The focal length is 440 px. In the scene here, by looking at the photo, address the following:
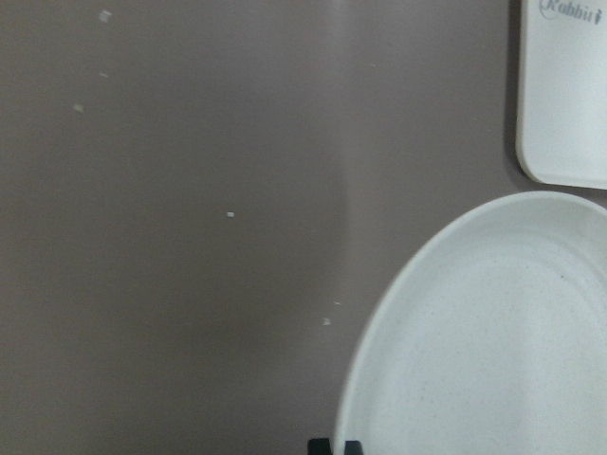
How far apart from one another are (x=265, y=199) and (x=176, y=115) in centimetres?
7.9

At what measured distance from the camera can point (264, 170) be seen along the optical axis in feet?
1.00

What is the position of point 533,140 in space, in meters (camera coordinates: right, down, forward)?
(0.208, -0.081, 0.399)

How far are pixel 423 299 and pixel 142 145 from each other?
0.19 m

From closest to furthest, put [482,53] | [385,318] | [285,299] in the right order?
[385,318] → [285,299] → [482,53]

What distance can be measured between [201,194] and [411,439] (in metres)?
0.19

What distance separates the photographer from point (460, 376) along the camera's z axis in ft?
0.62

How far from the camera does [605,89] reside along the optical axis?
0.44m

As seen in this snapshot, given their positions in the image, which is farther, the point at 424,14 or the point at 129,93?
the point at 424,14

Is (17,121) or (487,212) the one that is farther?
(17,121)

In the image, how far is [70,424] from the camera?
0.852 feet

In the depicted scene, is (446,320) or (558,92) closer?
(446,320)

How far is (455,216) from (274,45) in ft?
0.65

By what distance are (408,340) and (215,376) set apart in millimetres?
161

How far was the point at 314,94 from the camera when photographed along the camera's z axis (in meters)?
0.32

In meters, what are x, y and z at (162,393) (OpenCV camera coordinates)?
(-0.090, 0.104, 0.281)

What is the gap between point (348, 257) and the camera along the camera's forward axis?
33.1cm

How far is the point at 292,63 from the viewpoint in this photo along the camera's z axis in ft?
1.03

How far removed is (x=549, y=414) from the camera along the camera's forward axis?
0.21 metres

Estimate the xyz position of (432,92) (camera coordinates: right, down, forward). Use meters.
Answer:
(0.105, -0.113, 0.361)

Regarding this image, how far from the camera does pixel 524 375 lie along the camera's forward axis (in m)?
0.20

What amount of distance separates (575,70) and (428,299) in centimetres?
36.4

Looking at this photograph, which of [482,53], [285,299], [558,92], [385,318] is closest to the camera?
[385,318]
